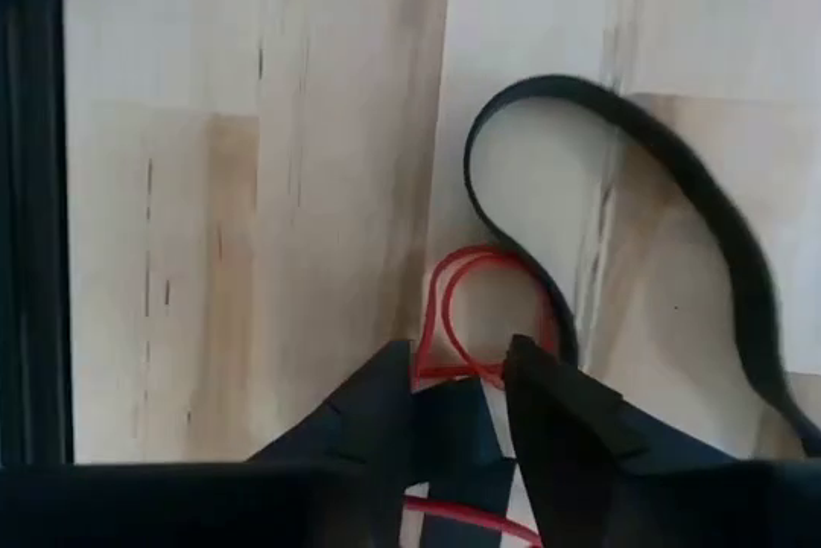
displacement to the black frame rail located at (25, 229), fingertip origin, gripper axes
[A] 11.4 cm to the right, 2.1 cm up, 2.9 cm forward
[B] 11.4 cm to the left, 2.1 cm down, 2.9 cm forward
[C] 11.4 cm to the left, 2.1 cm up, 2.9 cm forward
[D] 11.4 cm to the right, 2.1 cm down, 2.9 cm forward
[C]
